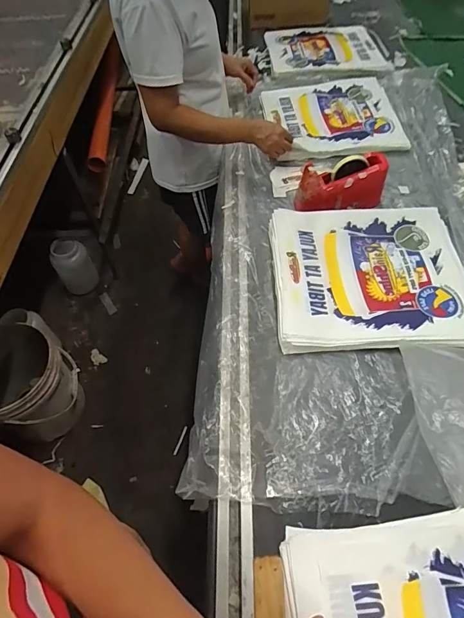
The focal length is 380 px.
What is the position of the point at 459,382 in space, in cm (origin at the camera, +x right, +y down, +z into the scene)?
(37.5, 12.1, 62.1)

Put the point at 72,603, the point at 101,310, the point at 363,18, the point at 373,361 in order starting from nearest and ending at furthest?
the point at 72,603, the point at 373,361, the point at 363,18, the point at 101,310

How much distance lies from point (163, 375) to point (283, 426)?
38.44 inches

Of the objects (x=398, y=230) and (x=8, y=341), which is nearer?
(x=398, y=230)

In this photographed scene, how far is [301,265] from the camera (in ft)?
2.494

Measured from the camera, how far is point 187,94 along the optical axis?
94.5 centimetres

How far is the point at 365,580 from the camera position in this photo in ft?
1.588

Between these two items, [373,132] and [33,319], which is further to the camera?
[33,319]

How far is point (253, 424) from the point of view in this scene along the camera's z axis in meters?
0.609

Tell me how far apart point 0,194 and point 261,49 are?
92.1 cm

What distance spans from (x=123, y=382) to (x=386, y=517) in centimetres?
121.0

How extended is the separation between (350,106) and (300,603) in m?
1.157

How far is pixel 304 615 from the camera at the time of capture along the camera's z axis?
46.4 cm

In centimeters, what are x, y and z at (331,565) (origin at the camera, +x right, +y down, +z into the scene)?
(13.1, 33.7, 49.5)

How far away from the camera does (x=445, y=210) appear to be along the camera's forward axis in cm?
85.1

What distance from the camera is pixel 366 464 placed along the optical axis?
58.2 centimetres

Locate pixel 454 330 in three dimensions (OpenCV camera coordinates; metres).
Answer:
(0.407, 0.039, 0.689)

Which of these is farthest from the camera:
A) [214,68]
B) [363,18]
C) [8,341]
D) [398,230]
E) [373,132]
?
[363,18]

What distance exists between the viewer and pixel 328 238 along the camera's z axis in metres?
0.815

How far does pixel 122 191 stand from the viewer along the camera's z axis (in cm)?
222.3

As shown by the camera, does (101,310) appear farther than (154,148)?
Yes

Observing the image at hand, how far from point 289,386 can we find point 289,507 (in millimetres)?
192

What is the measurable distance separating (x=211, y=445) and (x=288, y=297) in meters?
0.308
